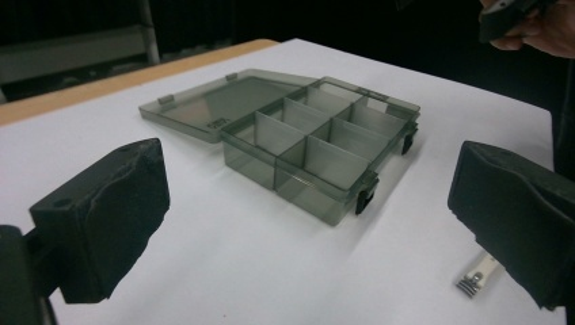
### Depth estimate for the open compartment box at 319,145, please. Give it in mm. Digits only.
269

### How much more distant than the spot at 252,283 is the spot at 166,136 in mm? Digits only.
131

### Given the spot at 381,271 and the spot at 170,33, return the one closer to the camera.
spot at 381,271

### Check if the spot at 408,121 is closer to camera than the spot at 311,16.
Yep.

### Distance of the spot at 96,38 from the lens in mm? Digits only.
1554

